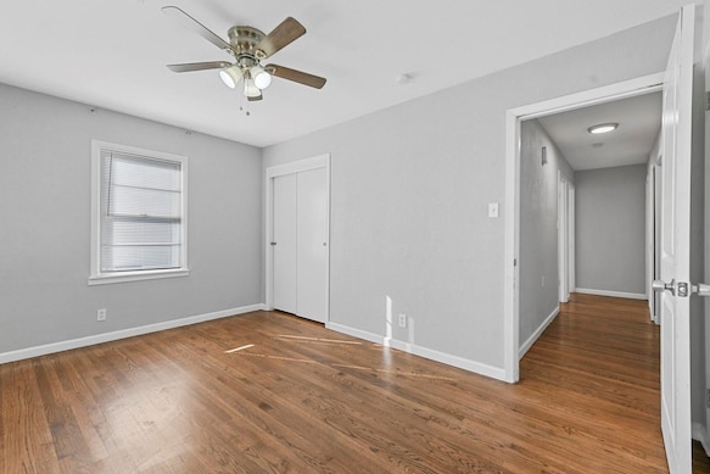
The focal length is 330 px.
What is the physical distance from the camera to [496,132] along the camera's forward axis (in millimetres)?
2693

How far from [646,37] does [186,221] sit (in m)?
4.46

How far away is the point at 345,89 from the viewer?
3000mm

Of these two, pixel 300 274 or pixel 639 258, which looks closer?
pixel 300 274

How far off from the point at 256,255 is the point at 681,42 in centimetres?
458

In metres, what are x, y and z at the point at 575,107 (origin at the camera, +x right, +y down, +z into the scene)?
(1.55, -0.91, 2.39)

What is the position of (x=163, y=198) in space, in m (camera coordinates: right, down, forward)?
(-2.33, -0.47, 3.90)

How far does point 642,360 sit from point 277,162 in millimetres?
4602

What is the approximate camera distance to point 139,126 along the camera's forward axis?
3.65 metres

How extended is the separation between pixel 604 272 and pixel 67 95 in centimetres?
845

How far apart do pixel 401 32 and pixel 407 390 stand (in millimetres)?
2478

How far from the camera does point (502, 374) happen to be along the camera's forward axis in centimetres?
263

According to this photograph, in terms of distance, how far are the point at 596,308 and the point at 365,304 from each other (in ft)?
13.0

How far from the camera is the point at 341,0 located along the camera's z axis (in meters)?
1.86

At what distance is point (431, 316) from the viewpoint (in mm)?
3073

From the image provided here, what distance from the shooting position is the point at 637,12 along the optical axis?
6.57 ft

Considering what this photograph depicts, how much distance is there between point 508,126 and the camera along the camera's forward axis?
262 centimetres

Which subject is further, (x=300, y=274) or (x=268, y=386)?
(x=300, y=274)

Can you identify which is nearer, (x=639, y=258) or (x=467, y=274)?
(x=467, y=274)

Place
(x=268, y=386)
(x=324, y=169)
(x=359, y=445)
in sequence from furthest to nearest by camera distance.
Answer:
(x=324, y=169) > (x=268, y=386) > (x=359, y=445)

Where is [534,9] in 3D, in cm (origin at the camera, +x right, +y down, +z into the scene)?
(103, -132, 196)

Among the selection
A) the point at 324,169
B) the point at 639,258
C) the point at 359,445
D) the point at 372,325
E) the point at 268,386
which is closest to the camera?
the point at 359,445

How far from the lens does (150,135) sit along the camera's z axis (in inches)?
147
